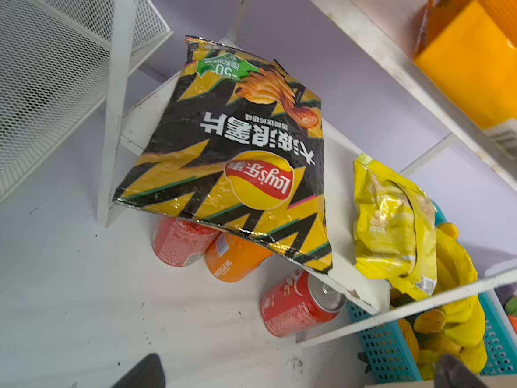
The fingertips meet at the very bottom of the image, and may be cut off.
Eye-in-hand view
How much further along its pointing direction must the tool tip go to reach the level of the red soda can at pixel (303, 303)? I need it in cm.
18 cm

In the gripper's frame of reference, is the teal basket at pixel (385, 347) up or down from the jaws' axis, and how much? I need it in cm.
Down by 25 cm

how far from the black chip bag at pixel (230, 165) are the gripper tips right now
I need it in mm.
169 mm

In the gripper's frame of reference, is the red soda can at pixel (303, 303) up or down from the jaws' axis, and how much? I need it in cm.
Down by 14 cm

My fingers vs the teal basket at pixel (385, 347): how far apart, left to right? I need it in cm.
Right by 11 cm

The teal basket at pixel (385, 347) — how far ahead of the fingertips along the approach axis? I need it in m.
0.21 m

